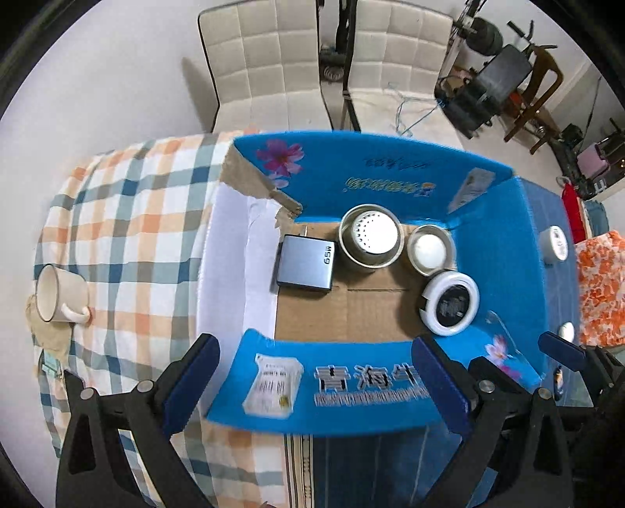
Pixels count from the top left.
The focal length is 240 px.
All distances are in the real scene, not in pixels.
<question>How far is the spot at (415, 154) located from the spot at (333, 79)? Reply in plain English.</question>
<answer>Best guess: 1590 millimetres.</answer>
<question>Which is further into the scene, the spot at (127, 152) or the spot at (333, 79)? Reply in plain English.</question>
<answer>Probably the spot at (333, 79).</answer>
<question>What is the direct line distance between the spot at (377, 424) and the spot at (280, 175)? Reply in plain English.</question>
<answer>Just about 246 millimetres.</answer>
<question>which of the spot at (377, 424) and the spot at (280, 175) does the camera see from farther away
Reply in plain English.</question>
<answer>I think the spot at (280, 175).</answer>
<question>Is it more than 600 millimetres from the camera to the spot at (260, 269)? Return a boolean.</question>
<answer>False</answer>
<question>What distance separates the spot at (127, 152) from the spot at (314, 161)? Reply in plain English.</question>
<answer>376 millimetres or so.</answer>
